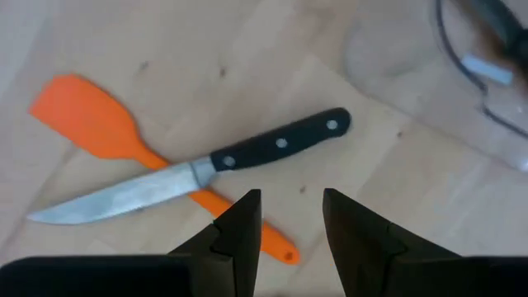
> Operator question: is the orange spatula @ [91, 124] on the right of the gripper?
no
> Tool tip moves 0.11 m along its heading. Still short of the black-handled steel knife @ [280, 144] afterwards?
no
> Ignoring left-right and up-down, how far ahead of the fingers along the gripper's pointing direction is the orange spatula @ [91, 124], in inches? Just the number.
2.8
